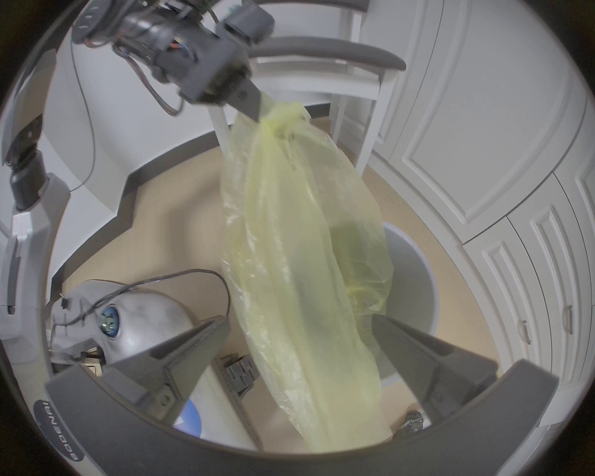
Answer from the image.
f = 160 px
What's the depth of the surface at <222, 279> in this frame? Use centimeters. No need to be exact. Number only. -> 42
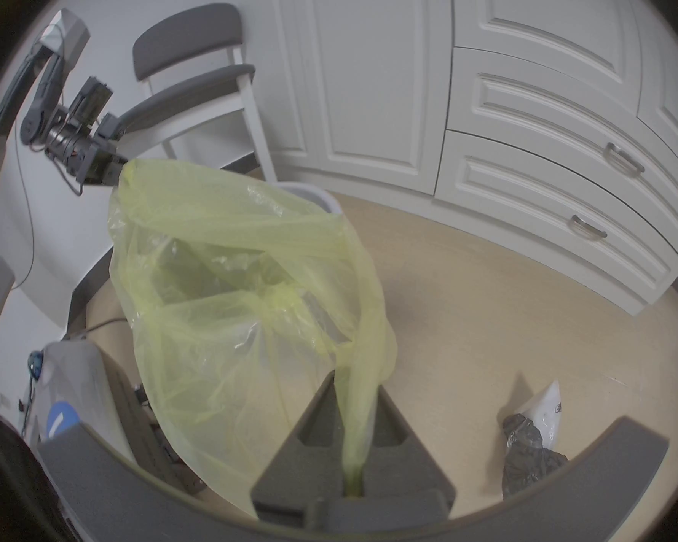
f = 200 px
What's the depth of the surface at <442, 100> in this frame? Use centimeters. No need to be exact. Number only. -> 30
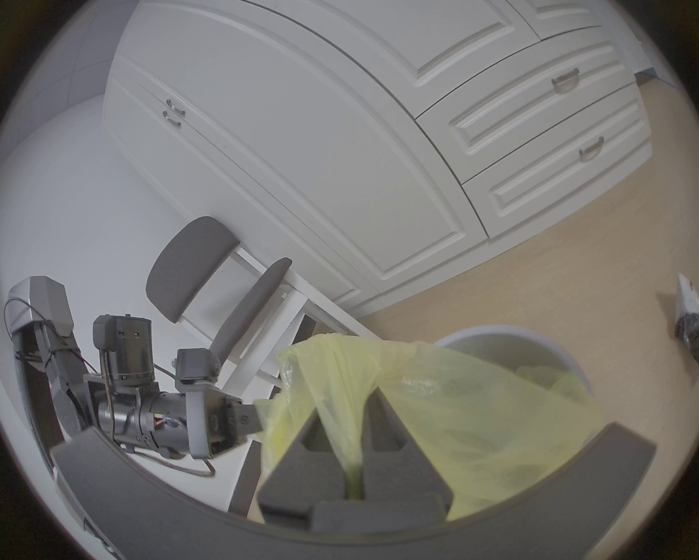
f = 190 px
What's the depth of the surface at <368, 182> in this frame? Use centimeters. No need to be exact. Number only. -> 43
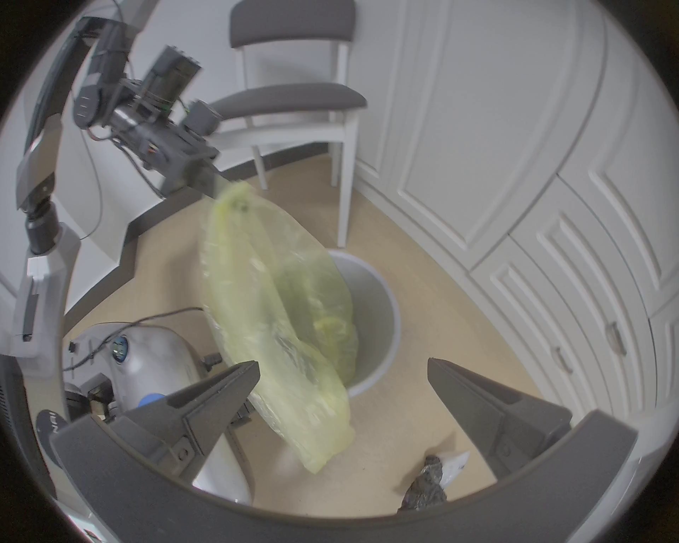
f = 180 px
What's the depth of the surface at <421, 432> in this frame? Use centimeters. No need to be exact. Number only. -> 34
